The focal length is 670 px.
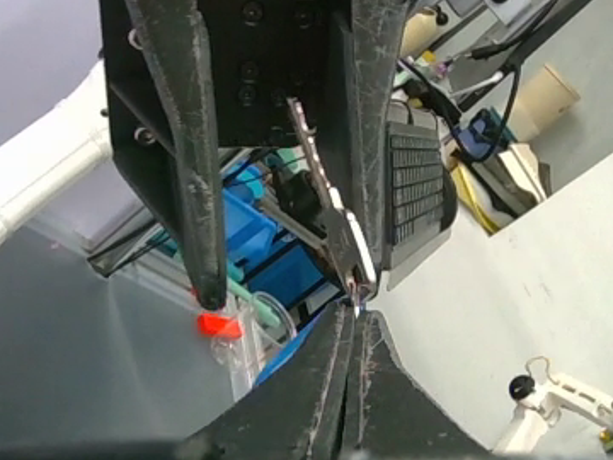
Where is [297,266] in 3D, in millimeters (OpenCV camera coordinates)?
(-26, 117, 2140)

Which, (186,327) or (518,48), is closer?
(518,48)

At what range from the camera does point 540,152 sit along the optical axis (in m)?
2.85

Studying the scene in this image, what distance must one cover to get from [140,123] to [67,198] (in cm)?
65.9

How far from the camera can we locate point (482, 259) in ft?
8.50

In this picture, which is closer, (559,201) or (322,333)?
(322,333)

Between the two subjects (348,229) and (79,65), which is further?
(79,65)

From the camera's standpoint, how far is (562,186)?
8.820ft

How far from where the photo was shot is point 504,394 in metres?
2.28

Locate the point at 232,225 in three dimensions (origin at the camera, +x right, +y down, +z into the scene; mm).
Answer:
(-119, -6, 1115)

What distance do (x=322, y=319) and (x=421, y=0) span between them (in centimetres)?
62.1

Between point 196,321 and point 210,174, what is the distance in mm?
811

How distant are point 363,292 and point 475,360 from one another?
2.38 m

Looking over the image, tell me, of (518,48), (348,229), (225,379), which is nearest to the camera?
(348,229)

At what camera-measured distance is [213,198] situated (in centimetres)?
15.2

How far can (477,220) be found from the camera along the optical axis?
2.70 m

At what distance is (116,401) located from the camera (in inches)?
28.76

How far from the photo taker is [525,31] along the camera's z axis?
1.936 feet

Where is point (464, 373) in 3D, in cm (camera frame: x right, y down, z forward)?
(57.9, 52.9, 240.9)

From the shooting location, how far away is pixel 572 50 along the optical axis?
9.818 feet

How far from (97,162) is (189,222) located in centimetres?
39.0

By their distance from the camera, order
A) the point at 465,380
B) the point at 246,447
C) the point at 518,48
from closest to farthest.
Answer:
the point at 246,447
the point at 518,48
the point at 465,380

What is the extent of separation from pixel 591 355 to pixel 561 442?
324 mm
